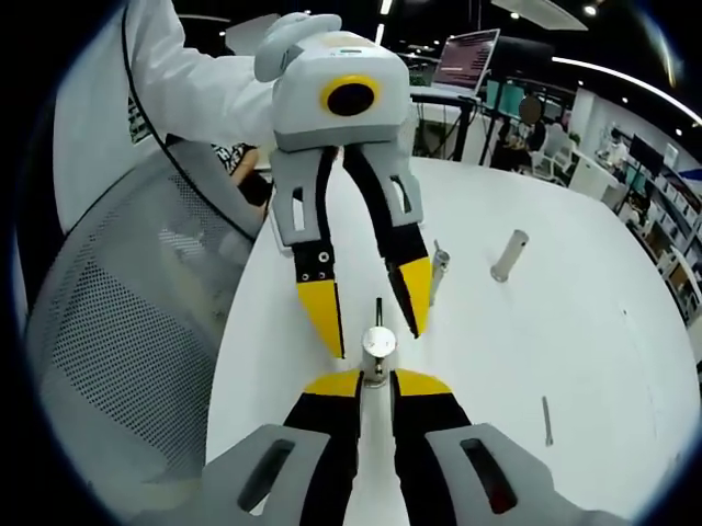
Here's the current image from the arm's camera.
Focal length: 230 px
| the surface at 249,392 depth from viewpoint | 15 cm |
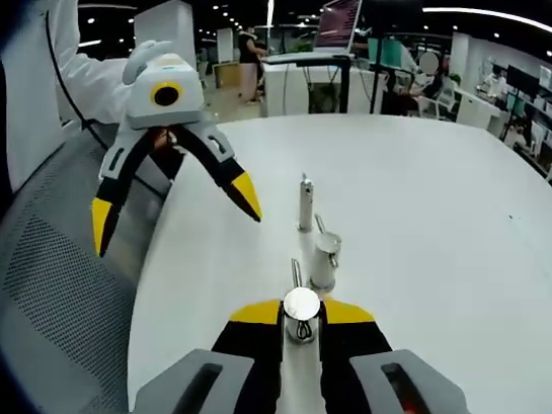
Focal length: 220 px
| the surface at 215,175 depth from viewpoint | 21 cm |
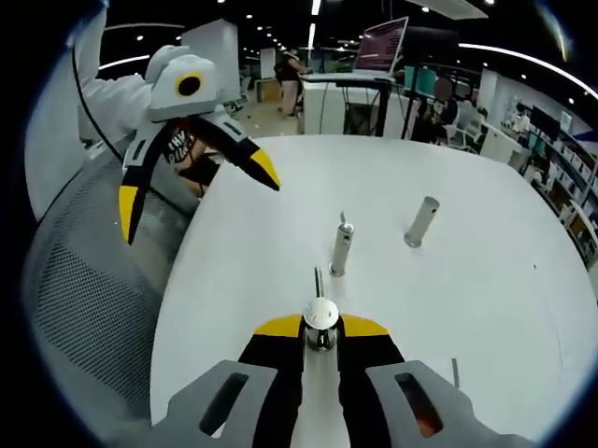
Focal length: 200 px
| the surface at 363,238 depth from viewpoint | 24 cm |
